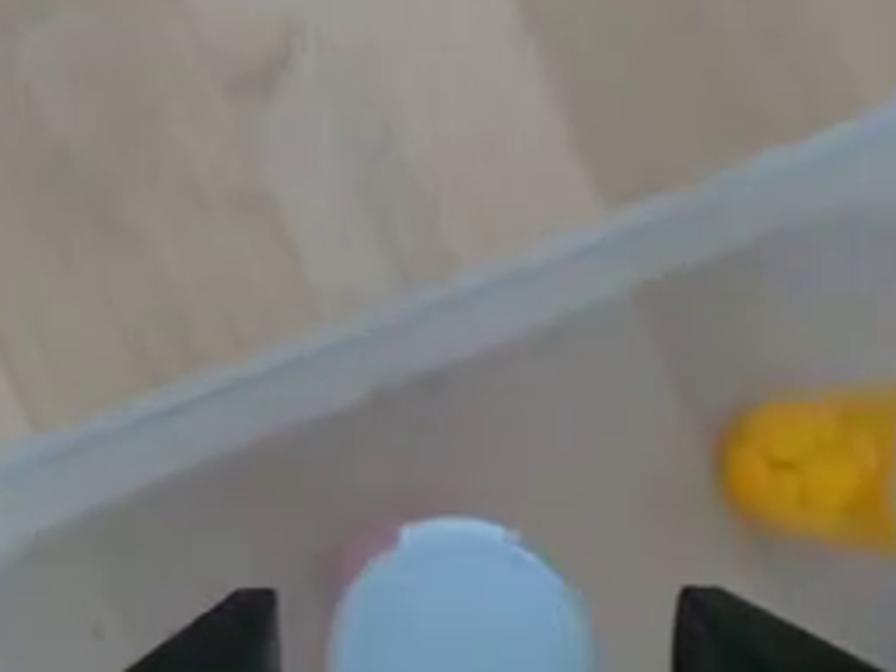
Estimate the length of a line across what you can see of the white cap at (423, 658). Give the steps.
Real span ~ 2.6 cm
Endpoints: (330, 658), (589, 658)
Span in pixels = 589 - 330 = 259 px
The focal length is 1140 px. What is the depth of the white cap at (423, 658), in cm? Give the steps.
Distance from the camera = focal length * real span / span in pixels = 1140 * 2.6 / 259 = 11.4 cm
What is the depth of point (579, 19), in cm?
17.7
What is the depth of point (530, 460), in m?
0.176
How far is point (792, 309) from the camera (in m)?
0.179
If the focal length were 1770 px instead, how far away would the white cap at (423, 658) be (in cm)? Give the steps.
Distance from the camera = focal length * real span / span in pixels = 1770 * 2.6 / 259 = 17.8 cm
